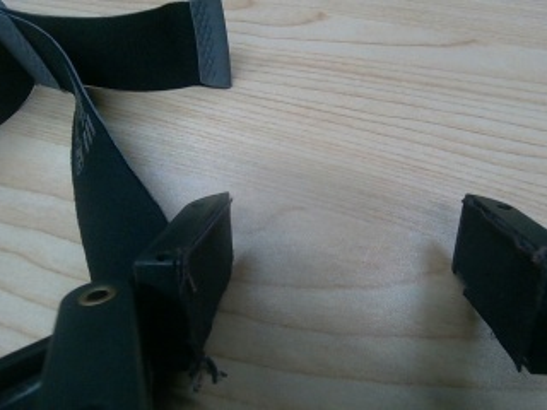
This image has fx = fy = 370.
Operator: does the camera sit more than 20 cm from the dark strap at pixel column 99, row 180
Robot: no
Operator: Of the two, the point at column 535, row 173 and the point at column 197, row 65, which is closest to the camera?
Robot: point at column 535, row 173
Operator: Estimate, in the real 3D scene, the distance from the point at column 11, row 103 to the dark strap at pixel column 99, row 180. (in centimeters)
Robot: 5.8
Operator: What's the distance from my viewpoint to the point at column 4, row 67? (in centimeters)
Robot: 13.5
